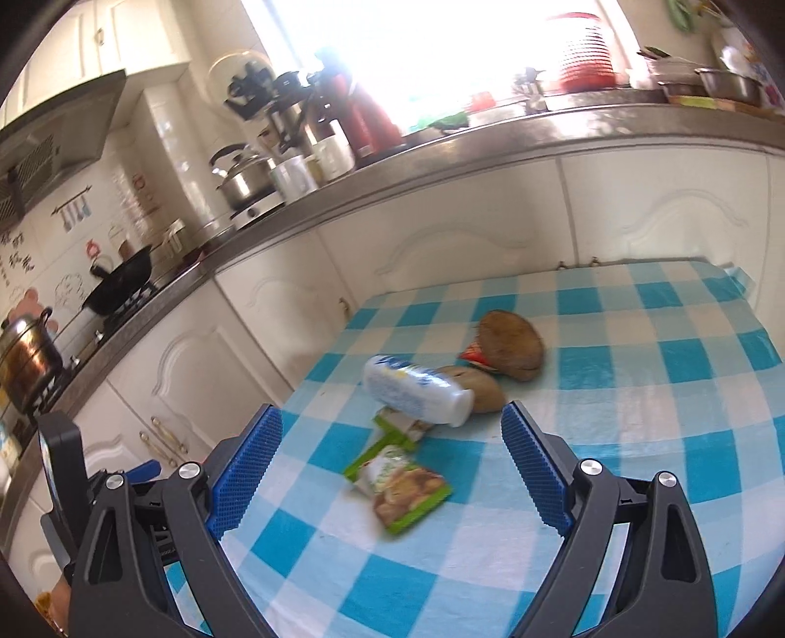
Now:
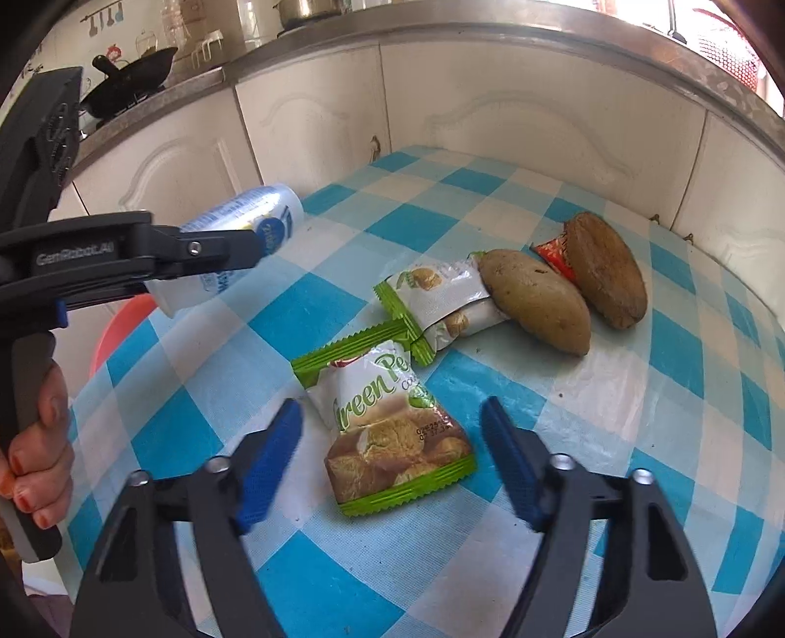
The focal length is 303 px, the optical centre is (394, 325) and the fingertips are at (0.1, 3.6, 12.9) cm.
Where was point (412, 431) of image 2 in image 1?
[410, 482]
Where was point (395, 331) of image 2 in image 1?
[390, 439]
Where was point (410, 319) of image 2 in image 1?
[397, 430]
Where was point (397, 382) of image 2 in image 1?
[397, 462]
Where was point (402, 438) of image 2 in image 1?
[406, 487]
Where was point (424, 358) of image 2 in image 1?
[410, 447]
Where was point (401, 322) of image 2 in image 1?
[392, 433]
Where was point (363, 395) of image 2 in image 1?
[382, 473]
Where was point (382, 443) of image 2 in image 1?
[398, 493]
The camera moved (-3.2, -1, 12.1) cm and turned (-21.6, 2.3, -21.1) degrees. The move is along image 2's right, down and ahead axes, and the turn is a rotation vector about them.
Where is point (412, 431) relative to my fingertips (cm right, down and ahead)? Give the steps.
In image 1: (410, 482)
Lens distortion: too large to triangulate
Depth by eye ≈ 11.2 cm
Right of the camera ≈ 0.7 cm
Down from the camera ≈ 4.1 cm
Offset = (right, down, depth) − fingertips = (0.7, 4.1, 11.2) − (0.1, 3.6, 12.9) = (0.6, 0.5, -1.7) cm
Would the fingertips close on that exact spot? yes
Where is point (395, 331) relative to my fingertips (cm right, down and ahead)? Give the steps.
In image 1: (390, 439)
Lens distortion: too large to triangulate
Depth by eye ≈ 14.6 cm
Right of the camera = (x − centre x) × depth / focal length = (395 − 394) × 14.6 / 303 = 0.0 cm
Down from the camera = (y − centre y) × depth / focal length = (331 − 325) × 14.6 / 303 = 0.3 cm
Offset = (right, down, depth) − fingertips = (0.0, 0.3, 14.6) − (0.1, 3.6, 12.9) = (-0.1, -3.3, 1.7) cm
Would the fingertips close on that exact spot? no
